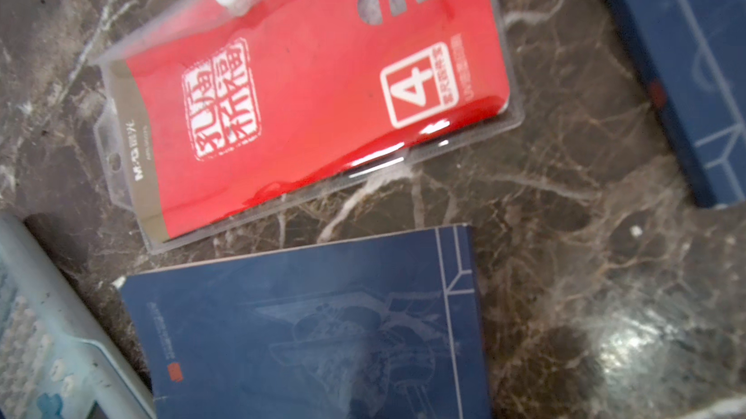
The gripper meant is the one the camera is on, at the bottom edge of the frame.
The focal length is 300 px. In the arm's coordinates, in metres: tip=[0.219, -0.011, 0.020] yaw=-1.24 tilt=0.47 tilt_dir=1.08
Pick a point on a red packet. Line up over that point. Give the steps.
Red packet: pixel (358, 65)
Spot straight below the gripper: (417, 410)
Error right in the picture ≈ -0.022 m
Error up in the picture ≈ 0.104 m
Picture right, in the arm's axes = (cos(yaw), sin(yaw)) = (cos(-1.24), sin(-1.24)) = (0.325, -0.946)
Picture up, in the arm's axes = (-sin(yaw), cos(yaw)) = (0.946, 0.325)
Move = error right × picture right + error up × picture up = -0.022 × (0.325, -0.946) + 0.104 × (0.946, 0.325) = (0.091, 0.055) m
Target = tip + move = (0.219, -0.011) + (0.091, 0.055) = (0.310, 0.044) m
Distance to move = √(0.091² + 0.055²) = 0.106 m
Lined up before moving (within 0.02 m)? 0.106 ≥ 0.02, so no
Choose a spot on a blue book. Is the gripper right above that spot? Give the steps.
Blue book: pixel (289, 342)
Spot straight below the gripper: (417, 410)
Error right in the picture ≈ -0.046 m
Error up in the picture ≈ 0.017 m
Picture right, in the arm's axes = (cos(yaw), sin(yaw)) = (cos(-1.24), sin(-1.24)) = (0.325, -0.946)
Picture up, in the arm's axes = (-sin(yaw), cos(yaw)) = (0.946, 0.325)
Move = error right × picture right + error up × picture up = -0.046 × (0.325, -0.946) + 0.017 × (0.946, 0.325) = (0.001, 0.049) m
Target = tip + move = (0.219, -0.011) + (0.001, 0.049) = (0.220, 0.038) m
Distance to move = √(0.001² + 0.049²) = 0.049 m
Lined up (within 0.02 m)? 0.049 ≥ 0.02, so no
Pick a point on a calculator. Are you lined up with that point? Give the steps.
Calculator: pixel (73, 398)
Spot straight below the gripper: (417, 410)
Error right in the picture ≈ -0.173 m
Error up in the picture ≈ -0.025 m (measured parallel to the ground, though from here the point appears above the landing spot)
Picture right, in the arm's axes = (cos(yaw), sin(yaw)) = (cos(-1.24), sin(-1.24)) = (0.325, -0.946)
Picture up, in the arm's axes = (-sin(yaw), cos(yaw)) = (0.946, 0.325)
Move = error right × picture right + error up × picture up = -0.173 × (0.325, -0.946) + (-0.025) × (0.946, 0.325) = (-0.080, 0.156) m
Target = tip + move = (0.219, -0.011) + (-0.080, 0.156) = (0.139, 0.145) m
Distance to move = √((-0.080)² + 0.156²) = 0.175 m
Lined up (within 0.02 m)? 0.175 ≥ 0.02, so no
